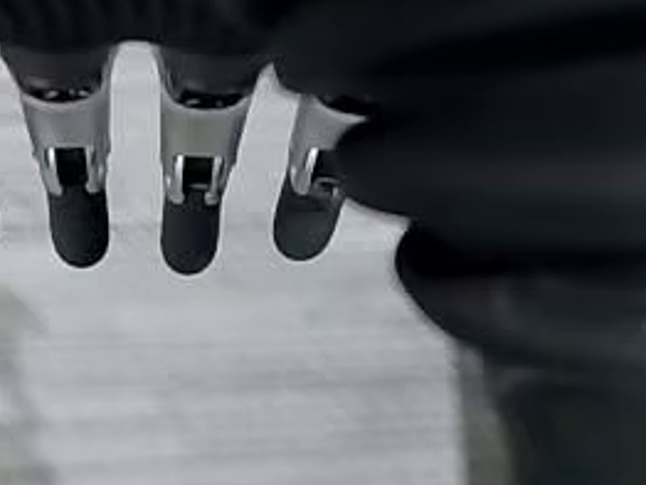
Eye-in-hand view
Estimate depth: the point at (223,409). The depth is 60.6 centimeters.
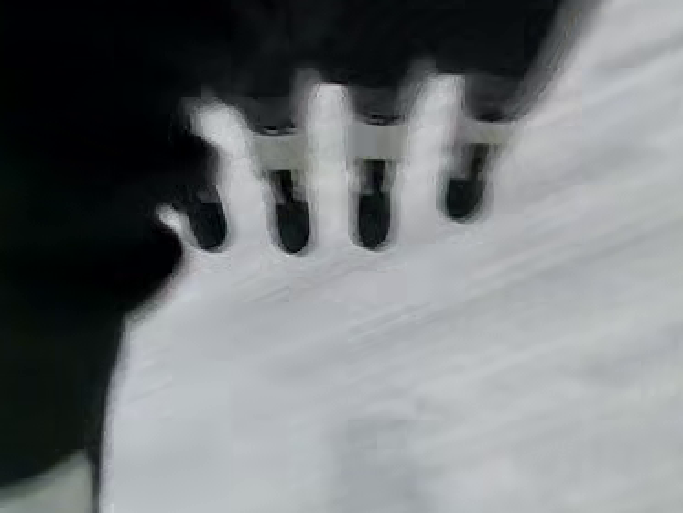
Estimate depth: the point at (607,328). The depth is 61.8 centimeters.
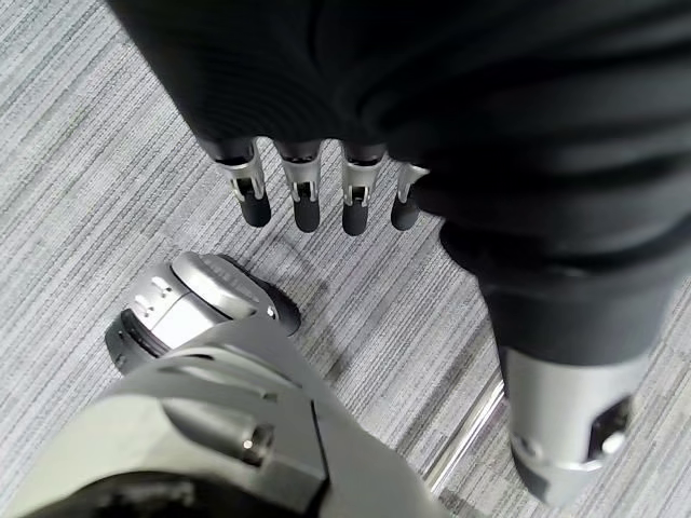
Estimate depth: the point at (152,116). The depth is 54.1 centimeters.
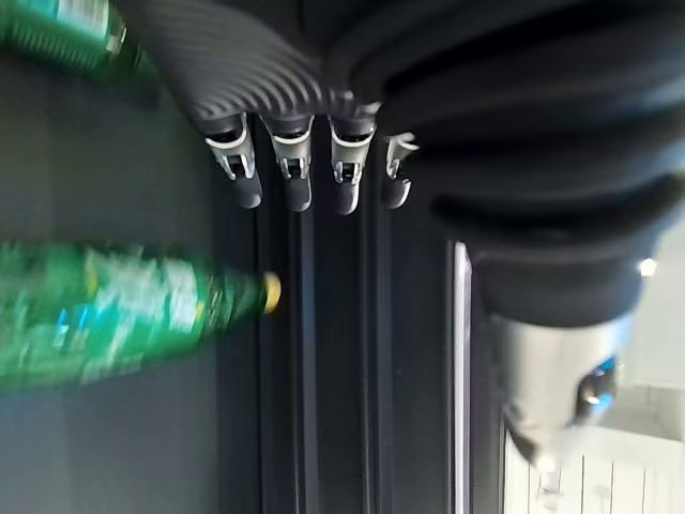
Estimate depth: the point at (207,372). The depth is 41.2 centimeters.
